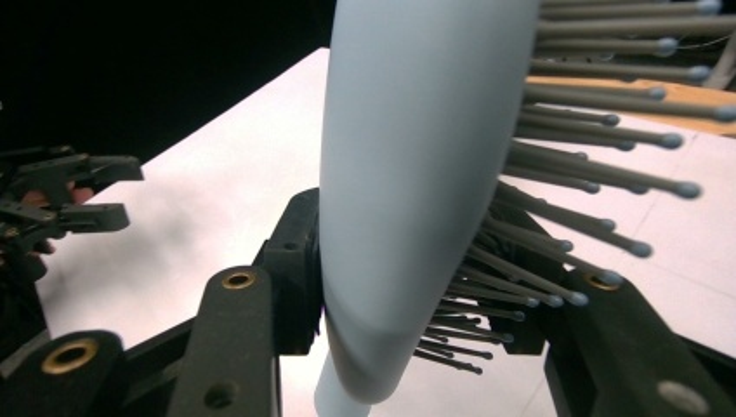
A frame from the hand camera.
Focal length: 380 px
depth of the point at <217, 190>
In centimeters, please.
42.8 centimeters
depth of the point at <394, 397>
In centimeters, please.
23.6 centimeters
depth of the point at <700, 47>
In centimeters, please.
138.9 centimeters
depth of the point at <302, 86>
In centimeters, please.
55.0 centimeters
